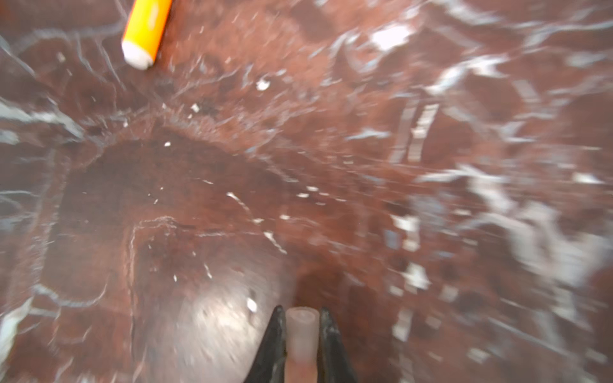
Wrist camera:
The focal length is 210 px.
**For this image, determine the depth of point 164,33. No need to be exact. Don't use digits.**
One hundred thirty-eight millimetres

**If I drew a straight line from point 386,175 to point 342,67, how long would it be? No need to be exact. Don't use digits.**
Sixty-four millimetres

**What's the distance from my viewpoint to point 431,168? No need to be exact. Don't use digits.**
One hundred twelve millimetres

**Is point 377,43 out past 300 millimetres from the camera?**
No

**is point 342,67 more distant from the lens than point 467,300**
Yes

